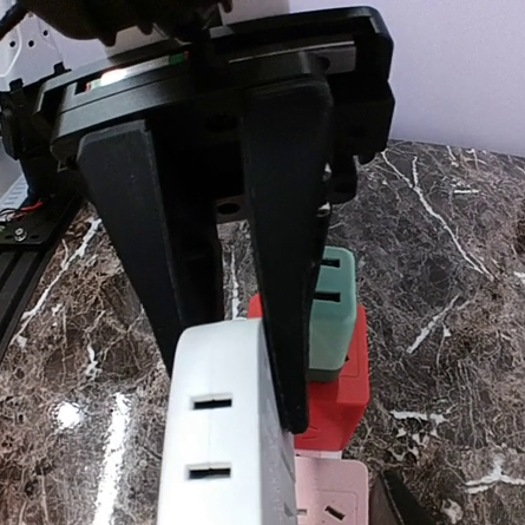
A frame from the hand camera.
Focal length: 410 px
Question: If the camera may only move in a straight line, which of the white power strip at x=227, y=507 or the teal block at x=334, y=307 is the longer trip to bump?
Answer: the teal block

Question: If the white power strip and the teal block at x=334, y=307 swapped places, on which side of the teal block at x=334, y=307 would the white power strip then be in the image, left or right?
Answer: right

Question: Rotate this picture by 180°. Which side is the teal block at x=334, y=307 on relative to the white power strip, right or left?
Answer: left

Question: If a second camera were placed far out along the first camera's view direction, facing back at it, which object would it see as closer, the teal block at x=334, y=307 or the white power strip?
Answer: the teal block

